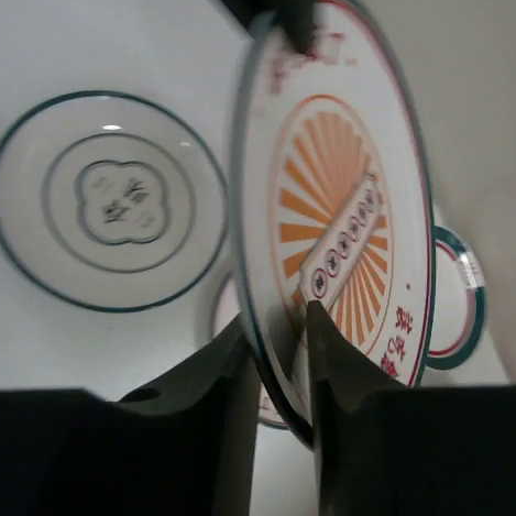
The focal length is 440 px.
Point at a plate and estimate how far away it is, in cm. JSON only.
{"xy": [107, 196], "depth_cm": 35.0}
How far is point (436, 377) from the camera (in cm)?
52.6
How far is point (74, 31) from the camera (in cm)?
35.6
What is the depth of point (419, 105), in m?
0.542
